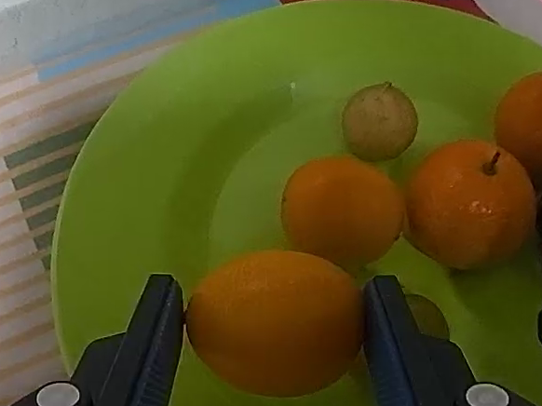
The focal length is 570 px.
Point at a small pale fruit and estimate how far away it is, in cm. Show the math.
Pixel: (379, 120)
Endpoints: (373, 85), (385, 159)
Size in pixels = sqrt((385 - 373)^2 + (159 - 85)^2) = 75 px
True size: about 2.5 cm
Distance from the camera = focal length * true size / size in pixels = 570 * 2.5 / 75 = 19.0 cm
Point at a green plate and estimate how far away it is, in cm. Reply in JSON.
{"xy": [182, 170], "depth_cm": 18.1}
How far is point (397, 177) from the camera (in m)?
0.194
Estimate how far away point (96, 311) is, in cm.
14.2
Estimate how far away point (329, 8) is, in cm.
22.9
